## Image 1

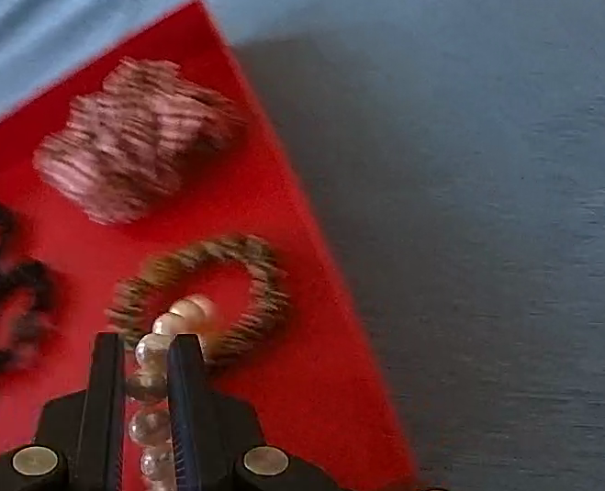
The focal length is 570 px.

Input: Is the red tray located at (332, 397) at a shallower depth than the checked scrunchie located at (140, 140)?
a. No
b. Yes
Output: b.
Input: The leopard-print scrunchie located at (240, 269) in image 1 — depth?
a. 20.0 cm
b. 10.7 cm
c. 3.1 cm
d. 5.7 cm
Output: a.
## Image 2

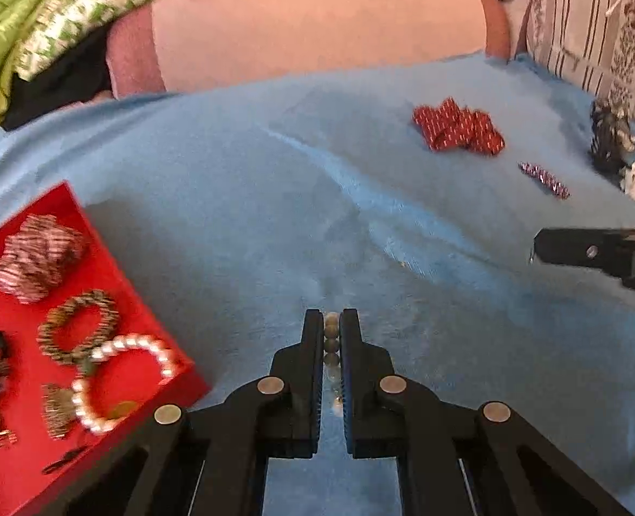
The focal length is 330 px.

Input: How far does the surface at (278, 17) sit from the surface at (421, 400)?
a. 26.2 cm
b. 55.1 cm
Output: b.
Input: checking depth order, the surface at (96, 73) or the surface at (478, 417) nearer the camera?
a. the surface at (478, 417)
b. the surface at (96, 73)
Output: a.
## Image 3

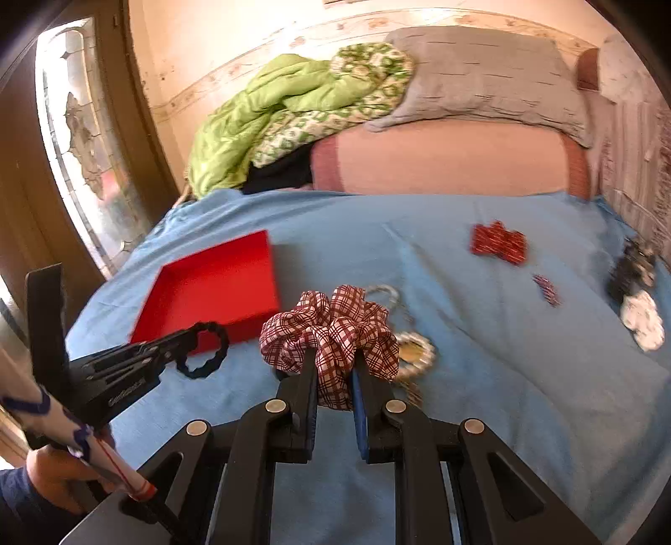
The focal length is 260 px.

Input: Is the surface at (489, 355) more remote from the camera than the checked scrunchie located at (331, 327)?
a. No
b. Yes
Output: b.
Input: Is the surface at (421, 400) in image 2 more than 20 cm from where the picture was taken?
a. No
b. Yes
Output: a.
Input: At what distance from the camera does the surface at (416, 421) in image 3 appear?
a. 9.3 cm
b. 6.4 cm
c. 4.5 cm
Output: b.
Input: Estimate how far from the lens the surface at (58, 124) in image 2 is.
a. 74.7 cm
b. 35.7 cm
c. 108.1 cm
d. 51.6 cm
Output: b.
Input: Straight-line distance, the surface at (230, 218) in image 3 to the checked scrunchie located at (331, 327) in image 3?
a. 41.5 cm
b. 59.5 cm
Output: b.
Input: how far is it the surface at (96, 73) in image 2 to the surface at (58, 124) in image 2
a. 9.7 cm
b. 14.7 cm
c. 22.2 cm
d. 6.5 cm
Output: b.
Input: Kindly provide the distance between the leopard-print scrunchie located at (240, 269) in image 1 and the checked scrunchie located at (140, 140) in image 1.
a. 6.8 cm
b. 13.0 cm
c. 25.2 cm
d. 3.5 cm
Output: a.
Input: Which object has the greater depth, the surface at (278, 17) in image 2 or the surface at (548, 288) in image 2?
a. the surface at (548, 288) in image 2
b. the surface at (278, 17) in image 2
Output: b.
